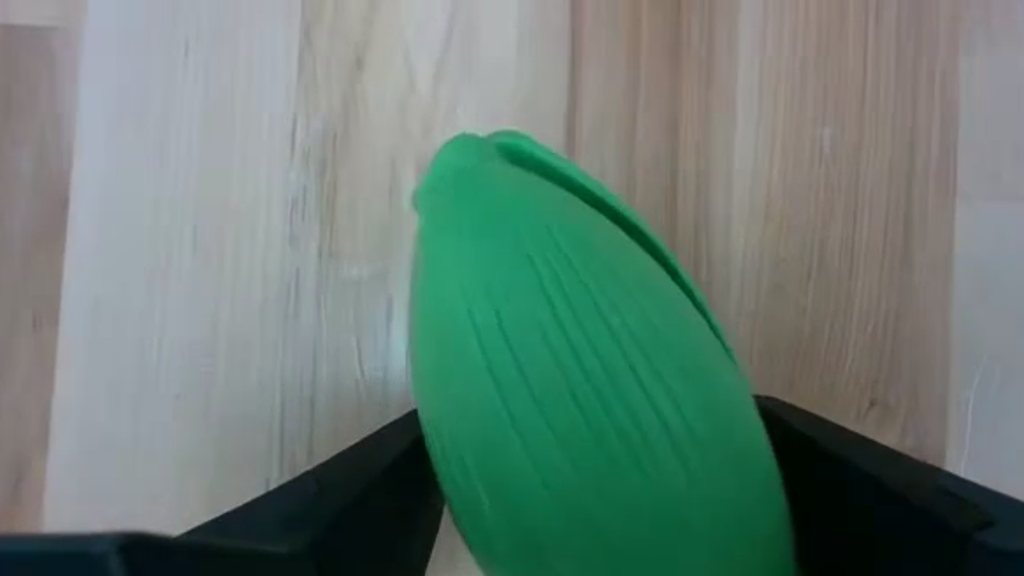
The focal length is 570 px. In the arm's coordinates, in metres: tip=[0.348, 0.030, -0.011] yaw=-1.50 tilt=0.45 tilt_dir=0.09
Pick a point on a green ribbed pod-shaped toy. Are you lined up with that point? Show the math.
Green ribbed pod-shaped toy: at (580, 387)
Where the gripper would land: (595, 421)
Error right in the picture ≈ -0.004 m
Error up in the picture ≈ 0.007 m
Picture right, in the arm's axes = (cos(yaw), sin(yaw)) = (cos(-1.50), sin(-1.50)) = (0.071, -0.997)
Picture up, in the arm's axes = (-sin(yaw), cos(yaw)) = (0.997, 0.071)
Move = error right × picture right + error up × picture up = -0.004 × (0.071, -0.997) + 0.007 × (0.997, 0.071) = (0.007, 0.004) m
Goal = tip + move = (0.348, 0.030) + (0.007, 0.004) = (0.355, 0.034) m
Length of the move = √(0.007² + 0.004²) = 0.008 m
Lined up (within 0.02 m)? 0.008 < 0.02, so yes
